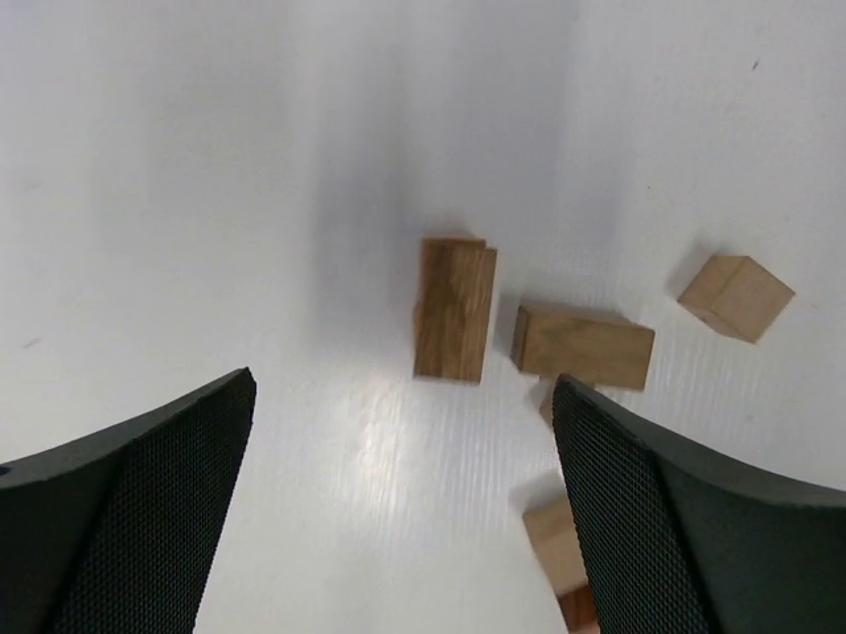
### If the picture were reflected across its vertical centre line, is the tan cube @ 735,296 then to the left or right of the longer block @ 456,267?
Left

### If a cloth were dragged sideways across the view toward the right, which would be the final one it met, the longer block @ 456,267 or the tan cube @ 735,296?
The tan cube

